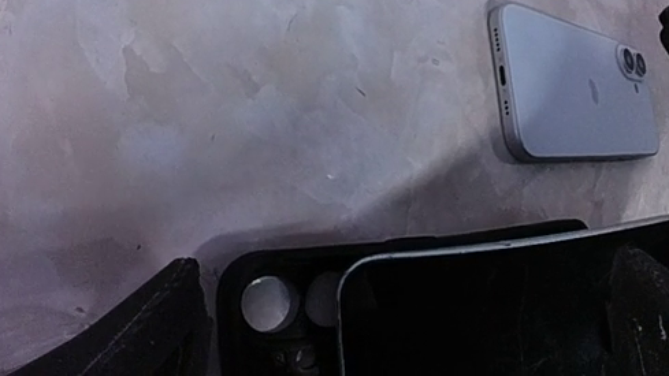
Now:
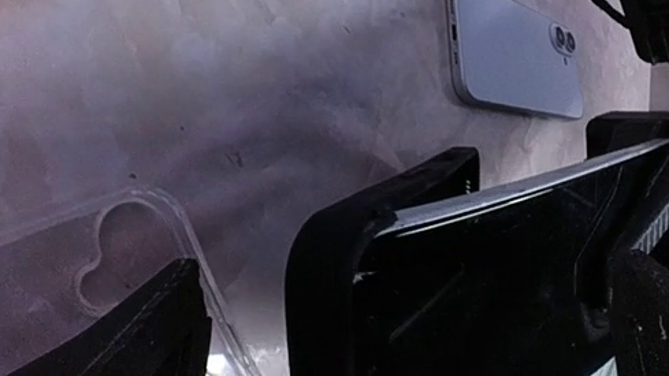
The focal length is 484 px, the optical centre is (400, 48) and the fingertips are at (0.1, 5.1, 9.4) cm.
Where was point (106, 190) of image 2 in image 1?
[49, 330]
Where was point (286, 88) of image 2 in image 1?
[279, 180]
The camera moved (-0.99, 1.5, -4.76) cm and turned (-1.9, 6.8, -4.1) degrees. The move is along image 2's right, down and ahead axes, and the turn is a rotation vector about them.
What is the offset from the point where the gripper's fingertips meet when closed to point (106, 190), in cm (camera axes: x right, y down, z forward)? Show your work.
Same point in image 1: (49, 330)
Lens distortion: too large to triangulate
Depth by eye ≈ 11.6 cm
Right of the camera ≈ -8.4 cm
Down from the camera ≈ 4.0 cm
From the fingertips = (right, down, depth) − fingertips = (-8.4, 4.0, 11.6) − (0.1, 5.1, 9.4) = (-8.5, -1.1, 2.2) cm
Between the fingers? no
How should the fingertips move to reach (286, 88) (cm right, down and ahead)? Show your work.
Same point in image 1: (279, 180)
Lens distortion: small
Corrected for the turn = (279, 180) rotated by (1.9, -6.8, 4.1) degrees = (208, 156)
Shift in x = 208 − 286 = -78 px
Pixels from centre = 208 − 400 = -192 px
Depth = (focal length × move right − pixels from centre × move ahead) / shift = (484 × (-0.99) − (-192) × (-4.76)) / (-78) = (-479.16 − 913.92) / (-78) = -1393.08 / (-78) = 17.9 cm
Right of the camera = (x − centre x) × depth / focal length = (286 − 400) × 17.9 / 484 = -4.2 cm
Down from the camera = (y − centre y) × depth / focal length = (88 − 48) × 17.9 / 484 = 1.5 cm
From the fingertips = (right, down, depth) − fingertips = (-4.2, 1.5, 17.9) − (0.1, 5.1, 9.4) = (-4.3, -3.6, 8.5) cm
Between the fingers? no
